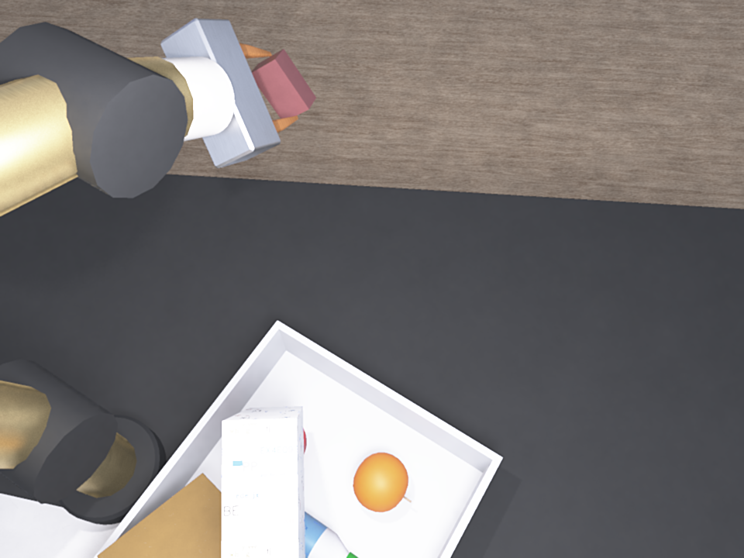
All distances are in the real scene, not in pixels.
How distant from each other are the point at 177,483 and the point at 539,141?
141.0 cm

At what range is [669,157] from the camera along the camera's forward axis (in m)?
1.730

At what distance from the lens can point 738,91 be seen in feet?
6.057

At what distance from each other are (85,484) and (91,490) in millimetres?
32

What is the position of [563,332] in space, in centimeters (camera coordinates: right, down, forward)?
(25.2, 7.0, 81.8)

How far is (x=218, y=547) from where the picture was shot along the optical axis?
1.908ft

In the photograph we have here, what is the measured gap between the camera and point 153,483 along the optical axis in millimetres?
655

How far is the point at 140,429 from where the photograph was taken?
0.721 meters

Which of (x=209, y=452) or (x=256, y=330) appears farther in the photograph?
(x=256, y=330)

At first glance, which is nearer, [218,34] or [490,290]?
[218,34]

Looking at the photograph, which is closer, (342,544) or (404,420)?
(342,544)

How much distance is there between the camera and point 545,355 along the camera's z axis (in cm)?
80.3

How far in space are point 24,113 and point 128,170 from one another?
2.90 inches

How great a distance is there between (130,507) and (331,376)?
0.267m

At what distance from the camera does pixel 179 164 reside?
1720 millimetres

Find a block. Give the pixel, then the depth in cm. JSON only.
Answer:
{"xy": [283, 85], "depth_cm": 63.9}

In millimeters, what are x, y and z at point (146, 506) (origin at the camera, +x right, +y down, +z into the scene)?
(-237, 240, 655)

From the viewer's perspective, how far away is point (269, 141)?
56.8cm
